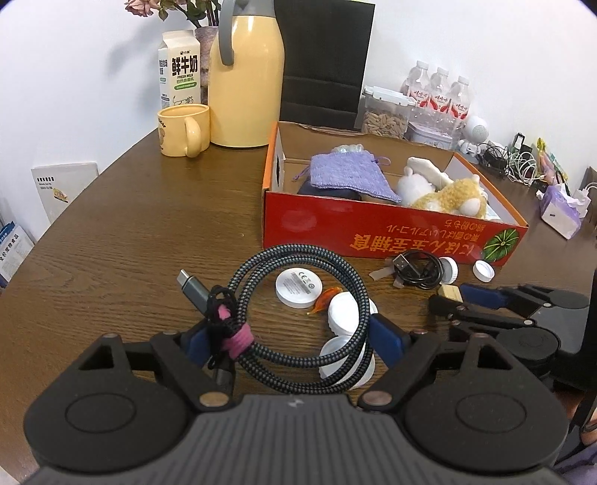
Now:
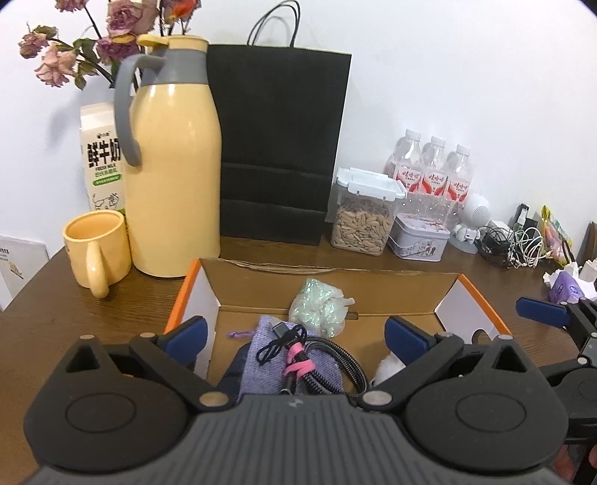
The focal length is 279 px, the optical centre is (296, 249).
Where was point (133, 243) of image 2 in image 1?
[215, 124]
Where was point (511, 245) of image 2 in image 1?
[508, 165]
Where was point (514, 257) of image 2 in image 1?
[510, 173]
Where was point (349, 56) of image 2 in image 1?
[373, 5]
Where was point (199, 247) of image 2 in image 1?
[267, 127]
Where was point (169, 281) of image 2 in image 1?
[245, 150]
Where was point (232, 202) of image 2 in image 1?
[285, 104]
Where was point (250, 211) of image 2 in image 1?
[299, 111]
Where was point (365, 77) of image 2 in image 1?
[385, 20]
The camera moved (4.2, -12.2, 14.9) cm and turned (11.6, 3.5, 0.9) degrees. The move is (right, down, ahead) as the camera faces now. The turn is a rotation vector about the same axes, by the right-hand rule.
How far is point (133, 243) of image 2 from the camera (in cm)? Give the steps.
Match in image 1: (215, 124)
Lens distortion: too large to triangulate
Depth by eye ≈ 33.2 cm
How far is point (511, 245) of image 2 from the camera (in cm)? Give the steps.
Match in image 1: (508, 165)
Lens distortion: too large to triangulate
Depth by eye ≈ 55.6 cm
